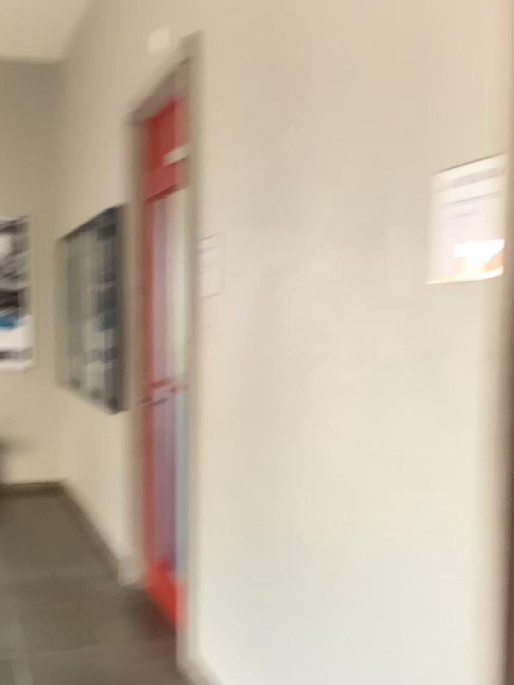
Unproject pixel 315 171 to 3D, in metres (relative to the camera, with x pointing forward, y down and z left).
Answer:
(2.75, -0.45, -0.15)

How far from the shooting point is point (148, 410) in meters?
4.90

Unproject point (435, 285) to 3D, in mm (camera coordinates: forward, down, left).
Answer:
(2063, -111, -354)

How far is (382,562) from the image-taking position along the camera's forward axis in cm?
230

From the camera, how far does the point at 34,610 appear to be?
4.60 metres

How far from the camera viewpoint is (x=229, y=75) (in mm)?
3546

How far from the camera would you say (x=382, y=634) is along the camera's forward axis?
229cm

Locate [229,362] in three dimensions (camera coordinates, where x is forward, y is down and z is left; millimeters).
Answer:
(3531, 69, 94)

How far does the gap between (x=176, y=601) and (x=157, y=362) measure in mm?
1128

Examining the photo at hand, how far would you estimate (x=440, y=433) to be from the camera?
203cm

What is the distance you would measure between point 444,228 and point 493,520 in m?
0.59

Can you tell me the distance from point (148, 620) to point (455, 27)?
128 inches

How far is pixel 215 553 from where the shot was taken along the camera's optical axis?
3.68 metres

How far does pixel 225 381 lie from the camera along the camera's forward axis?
3.60 meters

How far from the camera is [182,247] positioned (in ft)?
14.4
